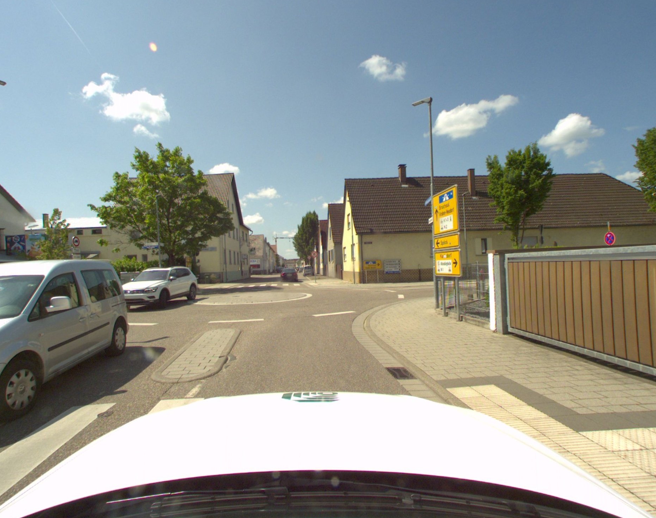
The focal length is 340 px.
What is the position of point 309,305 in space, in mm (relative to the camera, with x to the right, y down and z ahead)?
(-720, 1714, 12776)

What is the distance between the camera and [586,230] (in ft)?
94.1

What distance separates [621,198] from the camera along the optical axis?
3095 centimetres

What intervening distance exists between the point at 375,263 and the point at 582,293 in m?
21.0

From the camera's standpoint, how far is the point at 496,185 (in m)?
26.5

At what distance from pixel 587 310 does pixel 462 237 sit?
918 inches

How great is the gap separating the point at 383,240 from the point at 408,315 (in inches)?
683

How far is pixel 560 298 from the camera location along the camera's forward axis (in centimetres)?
568

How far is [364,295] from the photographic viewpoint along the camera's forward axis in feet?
52.4

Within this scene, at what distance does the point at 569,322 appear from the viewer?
5.50 m

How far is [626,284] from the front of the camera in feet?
15.1

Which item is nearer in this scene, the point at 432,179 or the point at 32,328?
the point at 32,328

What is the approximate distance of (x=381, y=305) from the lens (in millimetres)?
12392

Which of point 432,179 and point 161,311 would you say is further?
point 161,311

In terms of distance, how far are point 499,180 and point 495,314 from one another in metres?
21.2

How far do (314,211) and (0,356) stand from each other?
52.1m

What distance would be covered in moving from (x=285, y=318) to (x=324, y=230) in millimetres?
45947

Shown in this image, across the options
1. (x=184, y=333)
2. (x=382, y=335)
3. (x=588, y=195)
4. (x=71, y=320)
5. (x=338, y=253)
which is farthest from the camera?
(x=338, y=253)

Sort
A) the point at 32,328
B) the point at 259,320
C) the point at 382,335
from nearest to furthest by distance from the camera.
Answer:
the point at 32,328 → the point at 382,335 → the point at 259,320

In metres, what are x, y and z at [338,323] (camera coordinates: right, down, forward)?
(0.24, 1.66, 8.89)

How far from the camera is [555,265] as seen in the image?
5765mm

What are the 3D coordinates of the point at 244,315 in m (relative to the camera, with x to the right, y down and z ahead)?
(-2.63, 1.74, 10.50)

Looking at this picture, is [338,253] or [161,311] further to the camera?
[338,253]
